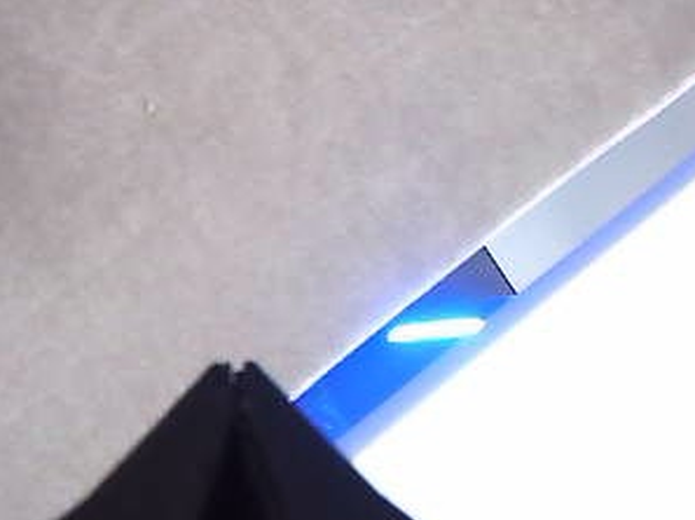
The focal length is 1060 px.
<question>Depth estimate for the point at <54, 31>, please. Give it in mm.</question>
<answer>300</answer>
<question>Depth estimate for the point at <618, 17>, please. Give it in mm.</question>
<answer>371</answer>
<question>Depth estimate for the point at <452, 242>, please. Give it in mm.</question>
<answer>346</answer>
<question>Depth estimate for the point at <656, 284>, please. Give it in mm.</question>
<answer>374</answer>
